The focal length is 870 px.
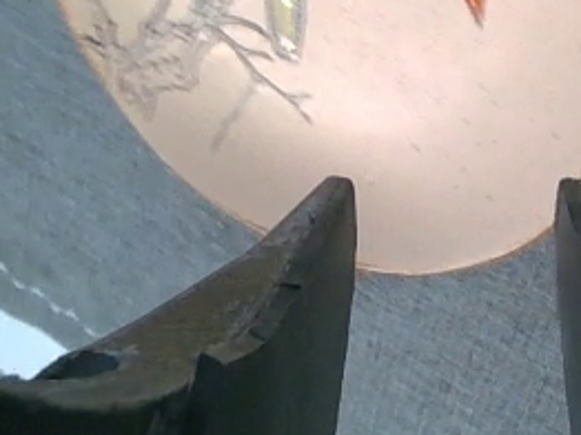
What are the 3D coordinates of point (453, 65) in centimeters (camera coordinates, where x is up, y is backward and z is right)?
(4.0, -22.3, 4.2)

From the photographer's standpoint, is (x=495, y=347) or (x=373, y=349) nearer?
(x=495, y=347)

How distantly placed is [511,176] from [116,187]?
0.19 meters

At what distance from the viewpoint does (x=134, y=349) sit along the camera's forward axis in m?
0.09

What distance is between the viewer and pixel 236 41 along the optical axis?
27.4 cm

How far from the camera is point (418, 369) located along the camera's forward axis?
0.31 m

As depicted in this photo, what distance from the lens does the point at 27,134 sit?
0.39 meters

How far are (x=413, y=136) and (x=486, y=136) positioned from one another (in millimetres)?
26

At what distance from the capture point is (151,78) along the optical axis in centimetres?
30.1

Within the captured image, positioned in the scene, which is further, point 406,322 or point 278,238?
point 406,322

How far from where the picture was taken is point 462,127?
0.757 feet

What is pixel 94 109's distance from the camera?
1.161ft

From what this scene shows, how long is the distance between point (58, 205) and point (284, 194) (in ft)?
0.49

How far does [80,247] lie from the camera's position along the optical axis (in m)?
0.41

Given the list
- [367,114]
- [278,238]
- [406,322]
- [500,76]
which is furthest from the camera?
[406,322]

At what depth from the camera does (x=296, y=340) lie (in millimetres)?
94

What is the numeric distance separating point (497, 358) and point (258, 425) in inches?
8.52

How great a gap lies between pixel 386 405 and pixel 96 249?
0.15 meters

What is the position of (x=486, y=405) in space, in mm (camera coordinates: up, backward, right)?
(-63, -297, 66)

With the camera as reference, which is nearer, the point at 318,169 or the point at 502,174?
the point at 502,174

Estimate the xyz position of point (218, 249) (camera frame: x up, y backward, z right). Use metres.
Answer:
(-0.011, -0.345, -0.026)

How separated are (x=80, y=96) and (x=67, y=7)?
0.07 meters

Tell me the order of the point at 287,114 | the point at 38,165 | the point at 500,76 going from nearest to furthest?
the point at 500,76 < the point at 287,114 < the point at 38,165
